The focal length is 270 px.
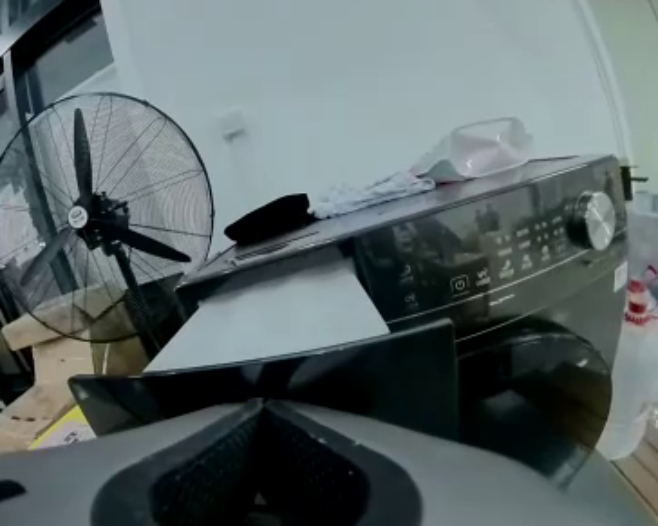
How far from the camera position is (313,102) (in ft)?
3.107

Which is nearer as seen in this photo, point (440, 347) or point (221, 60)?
point (440, 347)

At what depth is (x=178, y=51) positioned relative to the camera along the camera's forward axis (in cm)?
84.2

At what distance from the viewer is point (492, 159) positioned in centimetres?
41.2

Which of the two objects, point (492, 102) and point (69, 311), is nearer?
point (69, 311)

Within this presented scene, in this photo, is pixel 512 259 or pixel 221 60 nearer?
pixel 512 259

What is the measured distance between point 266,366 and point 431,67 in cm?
124.9

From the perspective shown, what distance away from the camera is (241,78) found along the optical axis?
90.1 centimetres

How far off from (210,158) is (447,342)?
1073 mm

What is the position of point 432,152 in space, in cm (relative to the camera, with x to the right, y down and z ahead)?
(18.8, -19.2, 47.3)

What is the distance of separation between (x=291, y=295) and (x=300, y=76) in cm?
99.9

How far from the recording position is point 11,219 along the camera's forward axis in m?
1.117

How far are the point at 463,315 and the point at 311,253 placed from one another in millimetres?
168

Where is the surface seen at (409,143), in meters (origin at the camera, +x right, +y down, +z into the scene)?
(0.312, -0.444, 1.007)

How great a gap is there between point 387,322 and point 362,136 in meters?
0.890

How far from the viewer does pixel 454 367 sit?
11.9cm

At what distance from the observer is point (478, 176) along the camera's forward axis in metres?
0.413

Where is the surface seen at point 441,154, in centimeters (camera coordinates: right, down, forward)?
(18.7, -17.4, 43.4)

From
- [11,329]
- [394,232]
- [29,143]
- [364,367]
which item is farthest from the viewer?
[29,143]

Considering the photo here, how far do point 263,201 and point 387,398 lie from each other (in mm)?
972

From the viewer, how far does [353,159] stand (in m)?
1.000

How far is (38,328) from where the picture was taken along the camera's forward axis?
0.783 m

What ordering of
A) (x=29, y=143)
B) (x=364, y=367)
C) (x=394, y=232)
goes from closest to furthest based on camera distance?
1. (x=364, y=367)
2. (x=394, y=232)
3. (x=29, y=143)
